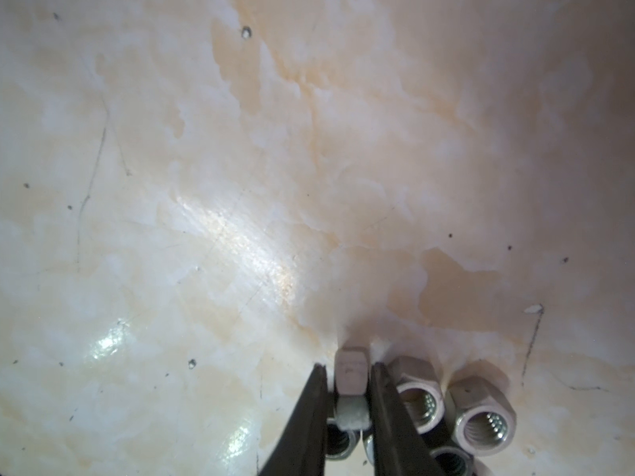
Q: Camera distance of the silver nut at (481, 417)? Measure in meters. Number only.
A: 0.110
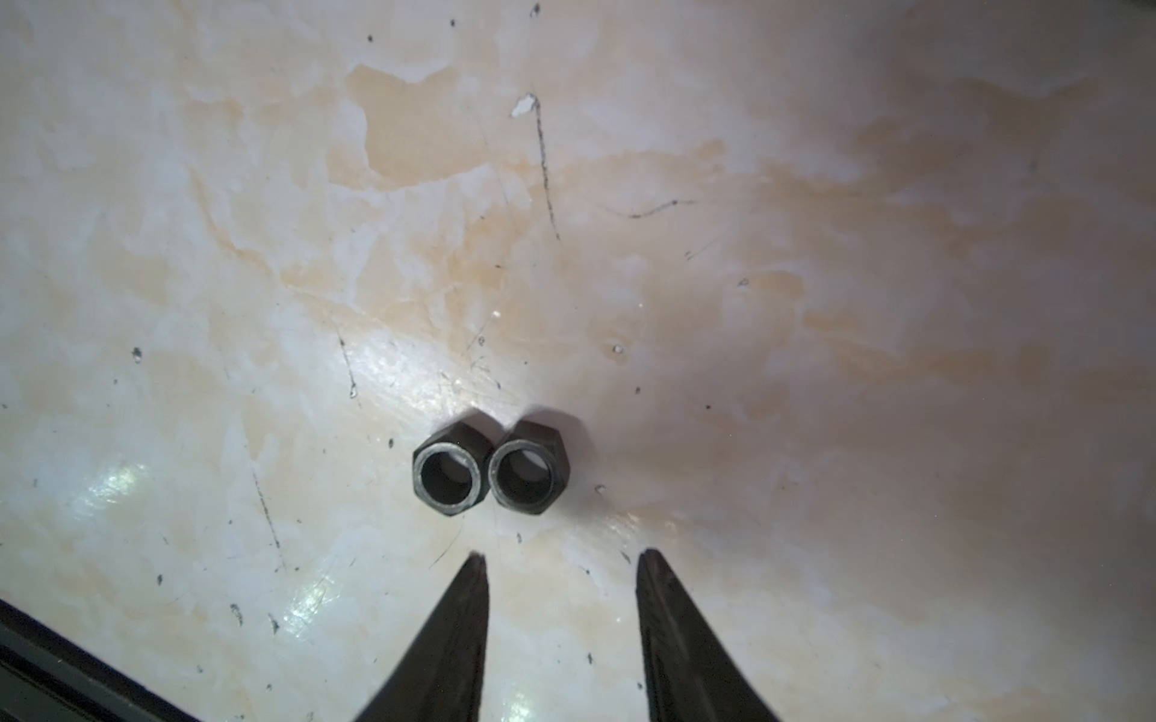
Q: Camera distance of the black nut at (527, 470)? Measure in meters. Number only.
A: 0.121
